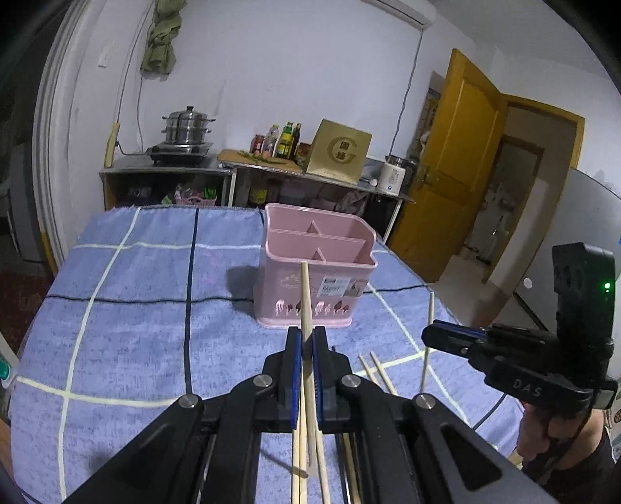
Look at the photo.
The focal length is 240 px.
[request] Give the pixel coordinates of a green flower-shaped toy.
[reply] I can't find the green flower-shaped toy in this picture.
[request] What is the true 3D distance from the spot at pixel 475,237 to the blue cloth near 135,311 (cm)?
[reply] ~413.5 cm
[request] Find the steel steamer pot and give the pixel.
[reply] 188,127
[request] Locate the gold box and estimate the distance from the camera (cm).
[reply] 338,151, 120.1 cm
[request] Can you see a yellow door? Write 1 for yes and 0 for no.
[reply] 1
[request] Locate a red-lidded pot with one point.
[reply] I don't see the red-lidded pot anywhere in the frame.
